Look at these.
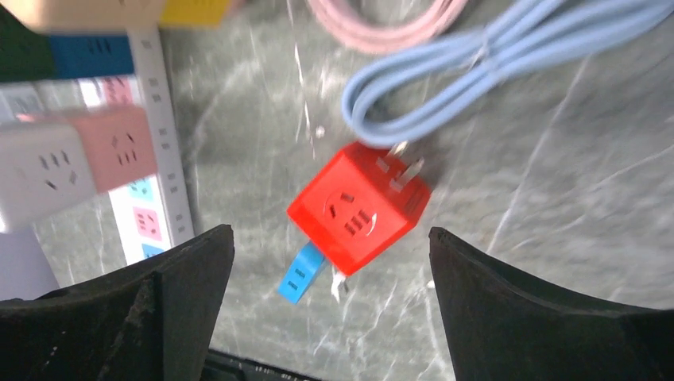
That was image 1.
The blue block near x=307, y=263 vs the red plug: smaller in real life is the blue block.
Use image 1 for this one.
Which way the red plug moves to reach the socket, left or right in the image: left.
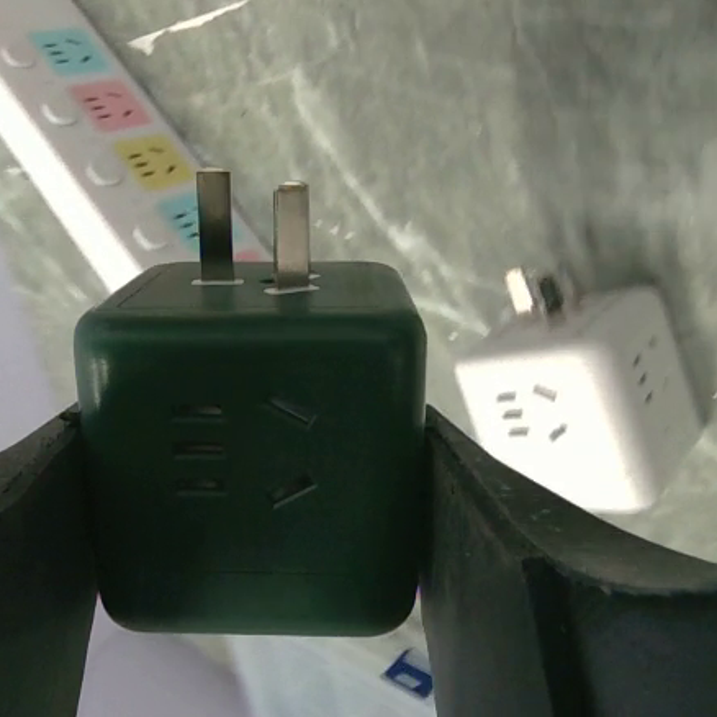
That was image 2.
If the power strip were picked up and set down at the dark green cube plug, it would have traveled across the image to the right.
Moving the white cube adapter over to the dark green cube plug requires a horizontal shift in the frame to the left.
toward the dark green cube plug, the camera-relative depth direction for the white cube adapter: closer
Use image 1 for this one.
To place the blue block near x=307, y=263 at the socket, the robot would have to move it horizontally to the left in the image.
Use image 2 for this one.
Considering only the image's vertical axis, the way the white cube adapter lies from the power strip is down.
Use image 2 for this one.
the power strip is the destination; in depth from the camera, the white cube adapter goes farther
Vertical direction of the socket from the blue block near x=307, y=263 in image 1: up
